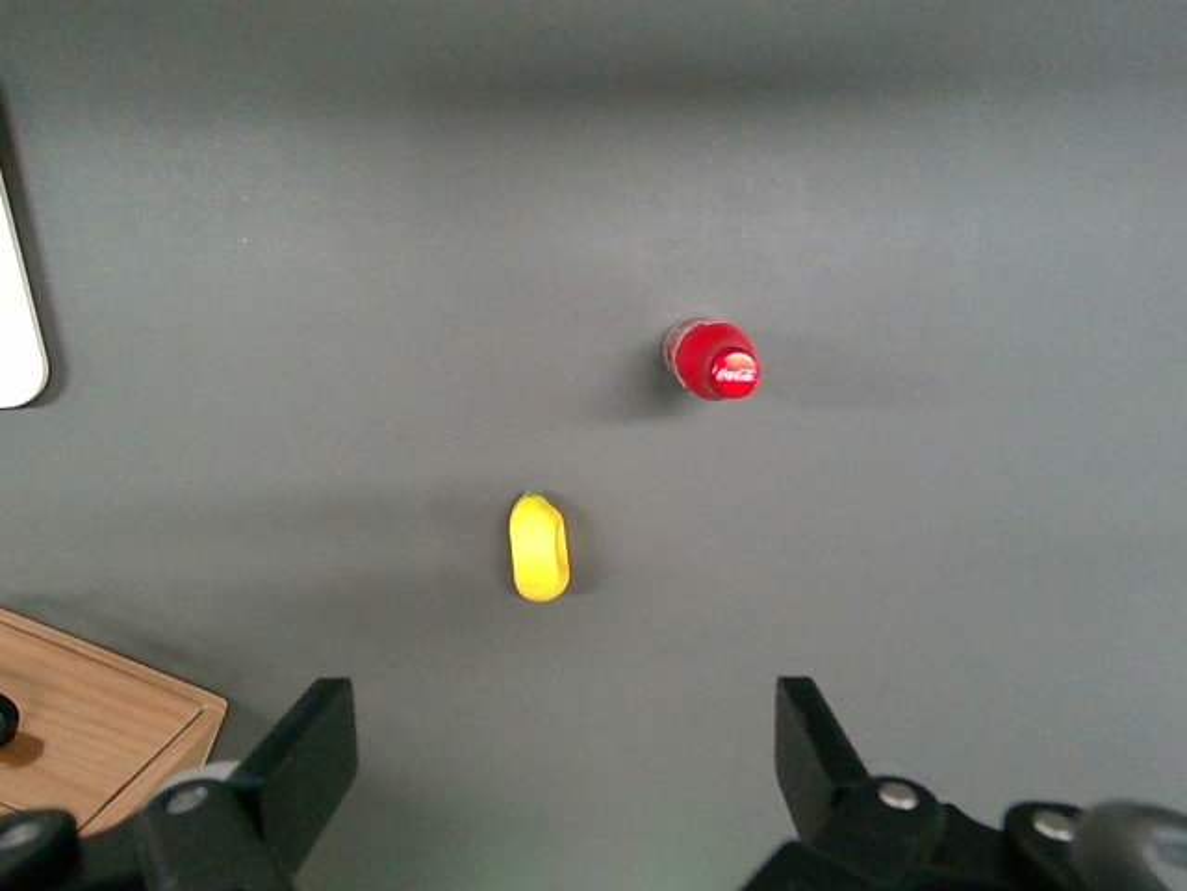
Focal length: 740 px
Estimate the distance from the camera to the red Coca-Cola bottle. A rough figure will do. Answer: 448 millimeters.
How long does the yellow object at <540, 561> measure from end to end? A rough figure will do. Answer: 82 millimeters.
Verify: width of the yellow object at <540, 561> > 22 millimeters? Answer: Yes.
